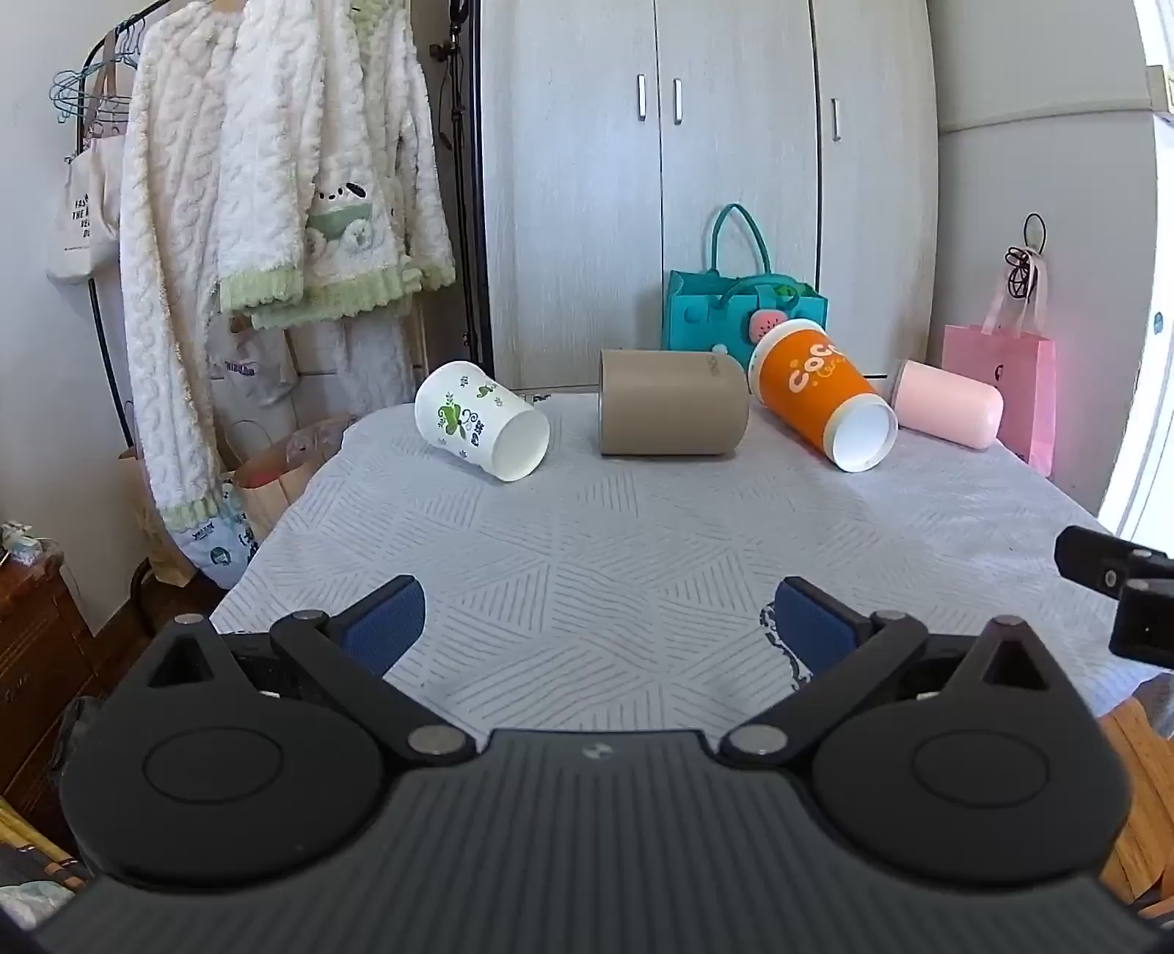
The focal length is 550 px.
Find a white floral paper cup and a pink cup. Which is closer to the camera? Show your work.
White floral paper cup: at (480, 421), depth ≈ 35.2 cm
Pink cup: at (948, 402), depth ≈ 41.3 cm
Comparison: 35.2 < 41.3
Answer: white floral paper cup
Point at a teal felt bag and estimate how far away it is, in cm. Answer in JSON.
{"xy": [741, 311], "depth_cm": 89.5}
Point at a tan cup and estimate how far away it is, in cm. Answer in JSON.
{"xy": [671, 402], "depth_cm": 36.9}
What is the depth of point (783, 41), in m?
0.858
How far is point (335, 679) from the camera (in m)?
0.071
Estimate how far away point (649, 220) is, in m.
1.012
